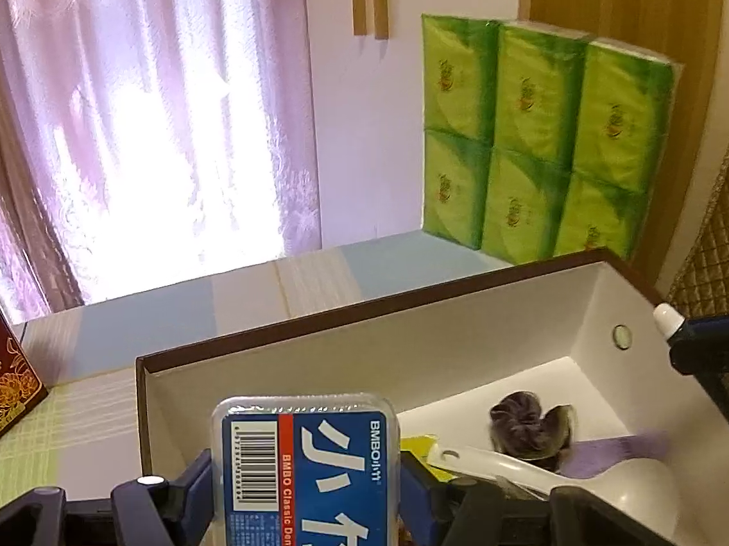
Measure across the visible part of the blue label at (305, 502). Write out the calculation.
Actual span ~ 4.5 cm
Endpoints: (225, 504), (387, 500)
Apparent span = sqrt((387 - 225)**2 + (504 - 500)**2) = 162 px
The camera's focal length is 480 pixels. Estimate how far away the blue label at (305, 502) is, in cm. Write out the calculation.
Distance = focal length * actual span / apparent span = 480 * 4.5 / 162 = 13.3 cm
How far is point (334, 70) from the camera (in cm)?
97.1
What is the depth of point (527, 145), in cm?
40.2
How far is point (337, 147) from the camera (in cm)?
111.5
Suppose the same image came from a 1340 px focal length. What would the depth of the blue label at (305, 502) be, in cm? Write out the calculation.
Distance = focal length * actual span / apparent span = 1340 * 4.5 / 162 = 37.2 cm
